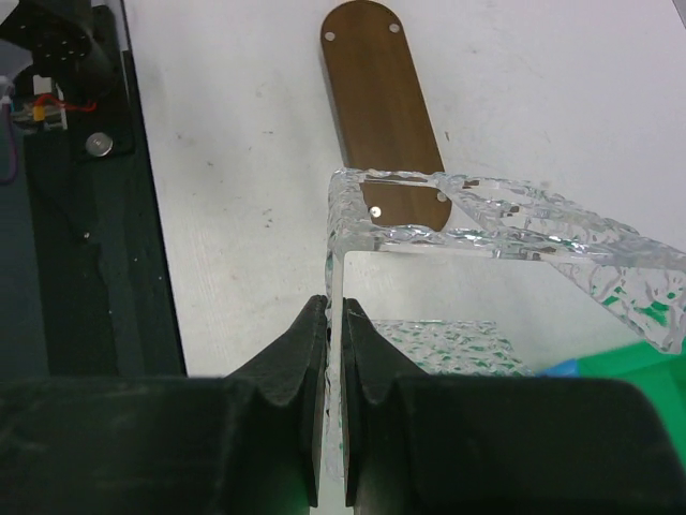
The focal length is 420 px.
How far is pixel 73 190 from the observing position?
0.476 meters

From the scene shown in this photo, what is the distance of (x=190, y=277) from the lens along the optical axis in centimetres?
46.1

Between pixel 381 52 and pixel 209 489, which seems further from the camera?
pixel 381 52

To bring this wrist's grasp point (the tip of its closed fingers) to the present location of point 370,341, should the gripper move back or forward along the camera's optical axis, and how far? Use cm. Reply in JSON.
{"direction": "back", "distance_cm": 4.8}

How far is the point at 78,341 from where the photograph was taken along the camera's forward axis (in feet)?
1.451

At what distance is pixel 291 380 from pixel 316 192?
41.9 centimetres

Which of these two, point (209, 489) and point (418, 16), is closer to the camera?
point (209, 489)

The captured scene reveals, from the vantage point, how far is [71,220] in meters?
0.469

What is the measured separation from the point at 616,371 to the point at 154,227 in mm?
504

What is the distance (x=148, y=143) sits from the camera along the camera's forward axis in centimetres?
49.4

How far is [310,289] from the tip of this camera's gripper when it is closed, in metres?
0.313

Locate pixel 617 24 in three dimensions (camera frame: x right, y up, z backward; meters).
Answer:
(0.362, 0.303, -0.545)

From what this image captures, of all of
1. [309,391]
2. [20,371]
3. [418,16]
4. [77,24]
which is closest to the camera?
[309,391]

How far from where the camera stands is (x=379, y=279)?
0.466 meters

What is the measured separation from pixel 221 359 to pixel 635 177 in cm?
52.3

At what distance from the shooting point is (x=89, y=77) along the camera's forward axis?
0.456 meters

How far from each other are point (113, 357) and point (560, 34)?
2.169 ft

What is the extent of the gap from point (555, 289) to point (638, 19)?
385 mm

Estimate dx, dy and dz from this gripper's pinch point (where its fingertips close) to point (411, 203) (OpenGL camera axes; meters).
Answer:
(0.079, 0.076, -0.310)

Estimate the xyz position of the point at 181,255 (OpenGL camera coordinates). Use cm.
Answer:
(-17.6, 0.0, -46.6)

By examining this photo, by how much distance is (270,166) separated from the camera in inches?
19.28

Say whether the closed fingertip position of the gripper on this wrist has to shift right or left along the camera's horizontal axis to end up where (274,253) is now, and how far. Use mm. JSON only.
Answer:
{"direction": "left", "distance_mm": 70}

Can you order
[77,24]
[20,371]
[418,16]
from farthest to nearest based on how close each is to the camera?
[418,16], [20,371], [77,24]

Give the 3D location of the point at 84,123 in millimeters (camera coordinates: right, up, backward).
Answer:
(-298, 153, -485)

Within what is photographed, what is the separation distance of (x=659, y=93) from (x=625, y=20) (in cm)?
11.0

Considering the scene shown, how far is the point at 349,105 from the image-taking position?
48.4 cm

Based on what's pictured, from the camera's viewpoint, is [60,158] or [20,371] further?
[60,158]
